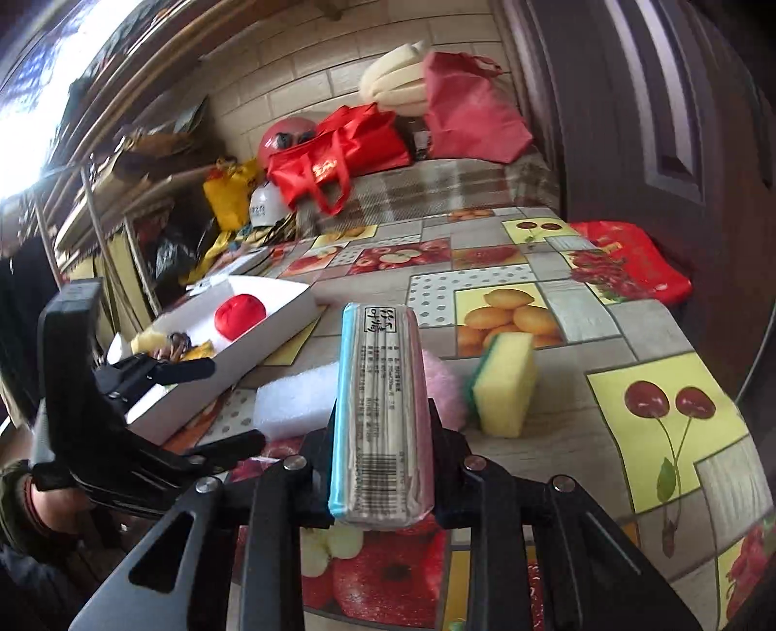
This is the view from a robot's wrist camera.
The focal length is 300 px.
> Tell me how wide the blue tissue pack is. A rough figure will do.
3 centimeters
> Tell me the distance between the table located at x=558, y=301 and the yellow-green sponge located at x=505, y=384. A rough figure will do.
17 centimeters
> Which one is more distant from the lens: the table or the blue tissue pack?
The table
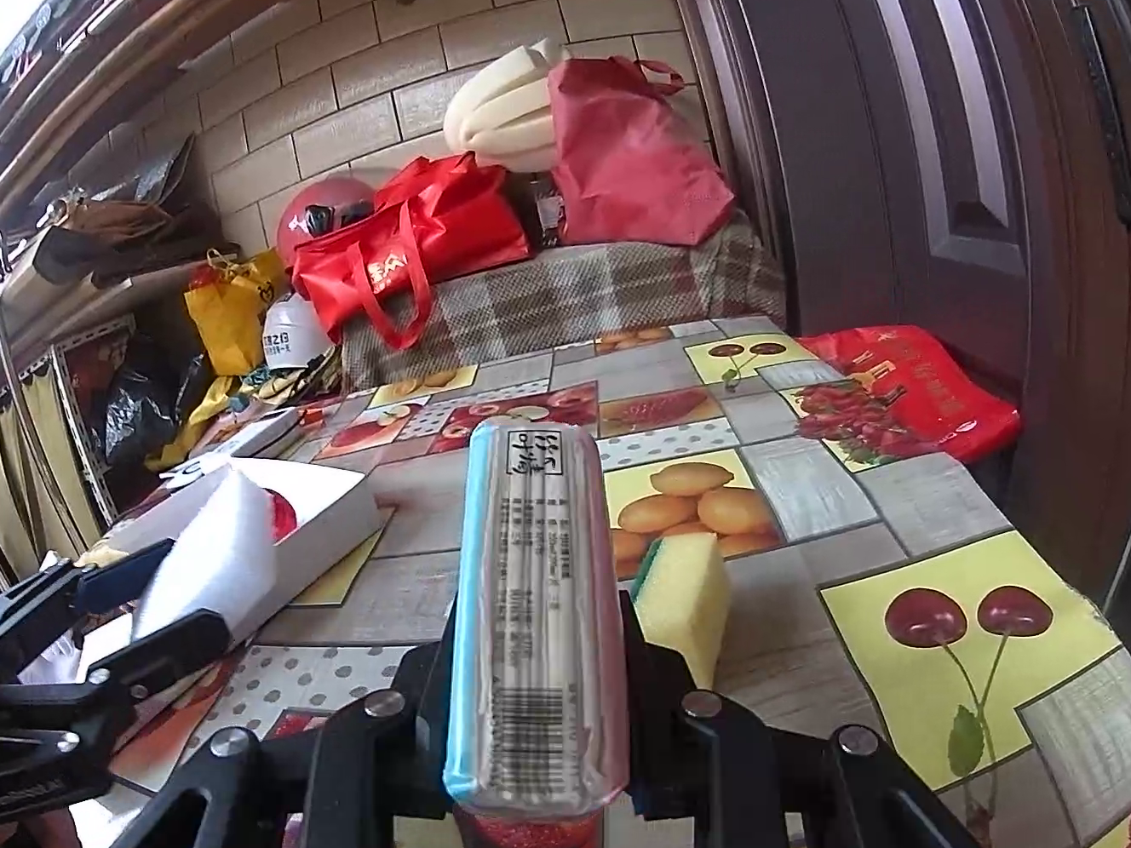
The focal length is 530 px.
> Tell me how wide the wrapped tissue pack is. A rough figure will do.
3 centimeters
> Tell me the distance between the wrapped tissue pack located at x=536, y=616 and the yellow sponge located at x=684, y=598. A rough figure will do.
12 centimeters
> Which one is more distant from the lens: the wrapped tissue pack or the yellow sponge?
The yellow sponge
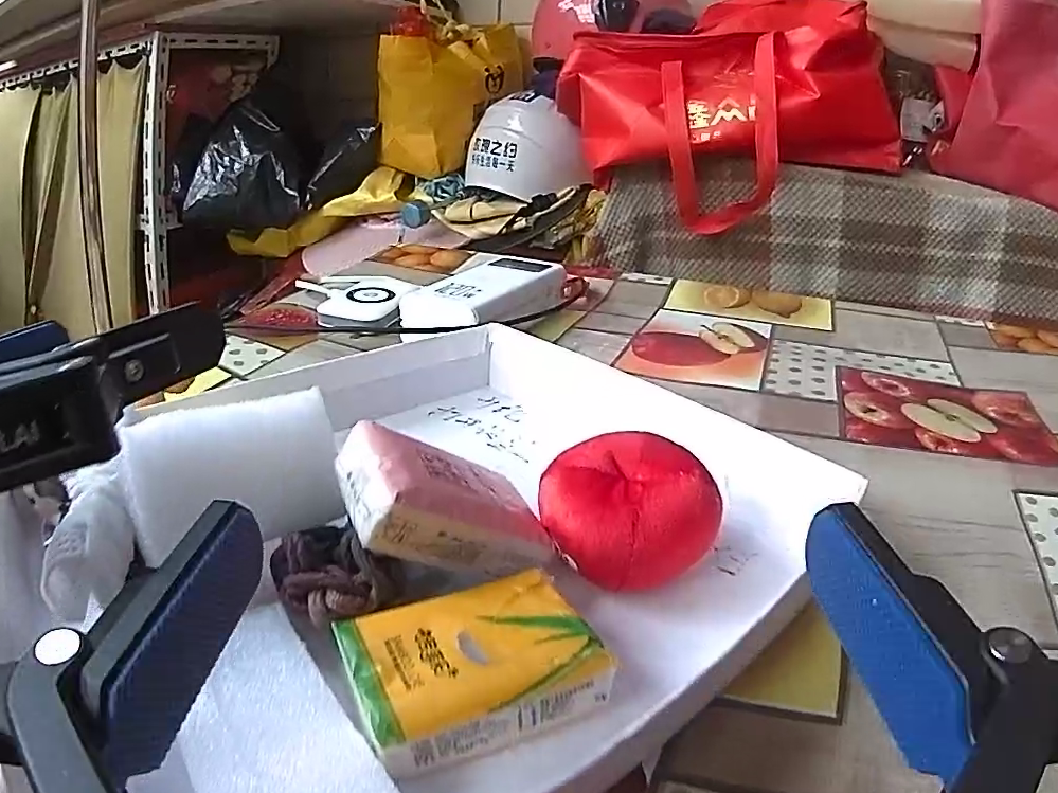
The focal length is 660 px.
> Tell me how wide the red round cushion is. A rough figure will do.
6 centimeters
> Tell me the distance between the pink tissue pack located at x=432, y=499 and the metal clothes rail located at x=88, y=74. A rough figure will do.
87 centimeters
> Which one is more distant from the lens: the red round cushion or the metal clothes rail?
The metal clothes rail
